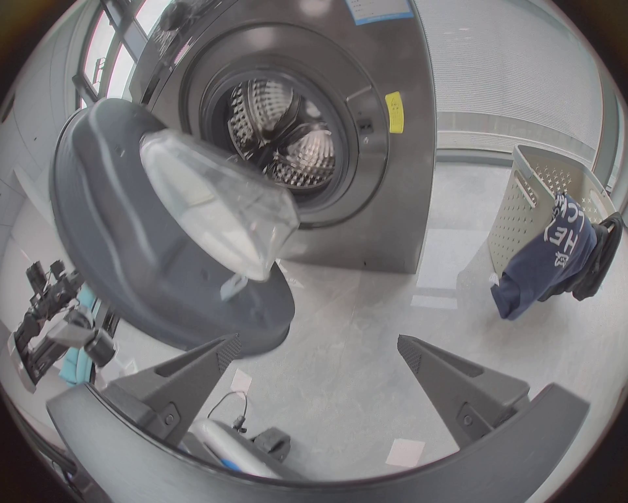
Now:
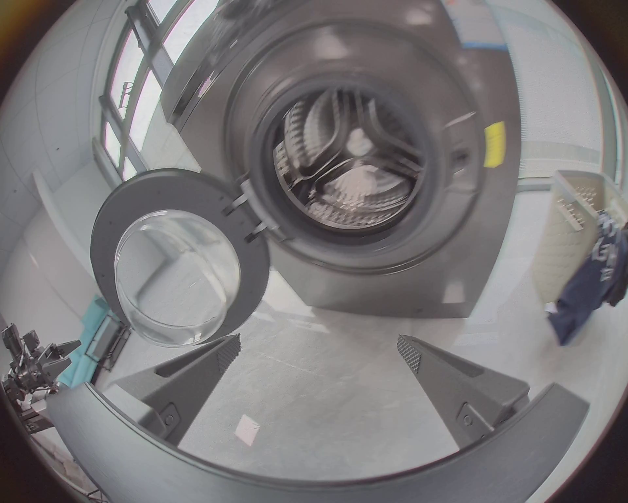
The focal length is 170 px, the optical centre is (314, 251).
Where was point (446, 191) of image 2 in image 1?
[358, 156]
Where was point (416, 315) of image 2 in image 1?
[365, 268]
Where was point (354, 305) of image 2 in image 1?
[311, 256]
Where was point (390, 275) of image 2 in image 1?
[330, 229]
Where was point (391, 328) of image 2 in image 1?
[343, 278]
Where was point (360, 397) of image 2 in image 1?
[313, 336]
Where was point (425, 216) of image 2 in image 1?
[344, 178]
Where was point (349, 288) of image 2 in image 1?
[302, 241]
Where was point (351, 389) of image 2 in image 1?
[306, 329]
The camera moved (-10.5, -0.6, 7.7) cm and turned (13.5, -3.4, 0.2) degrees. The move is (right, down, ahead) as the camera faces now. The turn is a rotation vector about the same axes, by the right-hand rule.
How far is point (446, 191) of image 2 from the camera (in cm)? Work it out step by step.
In image 1: (358, 156)
Lens distortion: too large to triangulate
Estimated depth ≈ 20.5 cm
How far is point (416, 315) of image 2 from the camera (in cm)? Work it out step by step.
In image 1: (365, 268)
Lens distortion: too large to triangulate
Estimated depth ≈ 46.0 cm
